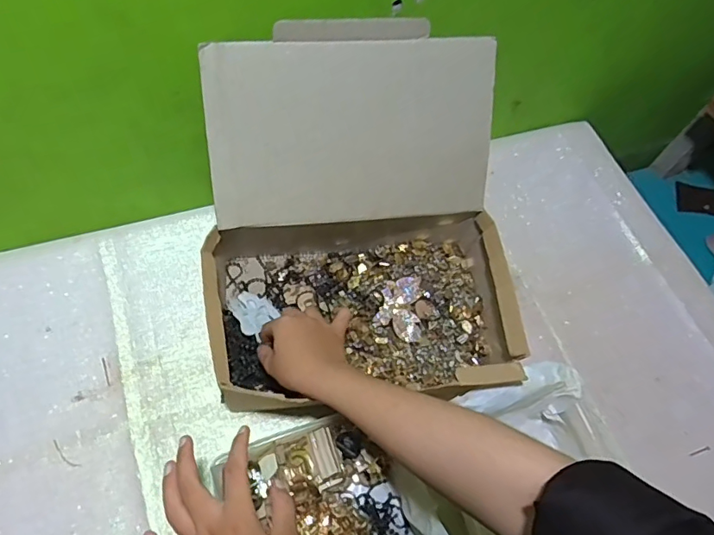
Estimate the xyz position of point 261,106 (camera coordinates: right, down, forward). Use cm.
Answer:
(-10.1, -16.9, 52.3)

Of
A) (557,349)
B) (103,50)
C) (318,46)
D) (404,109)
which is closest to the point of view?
(103,50)

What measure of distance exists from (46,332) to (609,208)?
0.779 m

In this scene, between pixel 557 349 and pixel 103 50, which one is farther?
pixel 557 349

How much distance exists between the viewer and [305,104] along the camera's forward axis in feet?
1.771

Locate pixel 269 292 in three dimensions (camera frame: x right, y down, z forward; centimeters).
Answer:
(-11.1, 3.2, 62.7)

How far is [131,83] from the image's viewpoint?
0.493 metres

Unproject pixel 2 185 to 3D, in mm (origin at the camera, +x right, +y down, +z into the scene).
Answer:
(-400, -92, 543)

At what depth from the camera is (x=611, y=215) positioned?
74.9cm

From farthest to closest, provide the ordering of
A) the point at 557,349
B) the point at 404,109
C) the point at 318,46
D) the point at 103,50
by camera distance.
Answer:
the point at 557,349
the point at 404,109
the point at 318,46
the point at 103,50

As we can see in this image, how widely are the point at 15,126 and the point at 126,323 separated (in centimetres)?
24.9

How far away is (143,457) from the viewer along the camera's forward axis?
0.533 m

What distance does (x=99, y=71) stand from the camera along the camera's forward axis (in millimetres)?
468

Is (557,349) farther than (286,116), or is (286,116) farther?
(557,349)

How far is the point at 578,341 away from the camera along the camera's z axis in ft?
2.188

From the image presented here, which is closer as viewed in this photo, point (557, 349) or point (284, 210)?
point (284, 210)

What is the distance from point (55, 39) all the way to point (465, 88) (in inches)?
15.80

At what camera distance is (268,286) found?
63.4 centimetres

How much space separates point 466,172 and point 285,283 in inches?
10.21

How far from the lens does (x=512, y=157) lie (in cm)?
78.0

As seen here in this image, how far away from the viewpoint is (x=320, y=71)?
528 mm

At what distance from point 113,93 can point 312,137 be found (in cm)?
20.8

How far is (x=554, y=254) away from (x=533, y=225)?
0.056 m
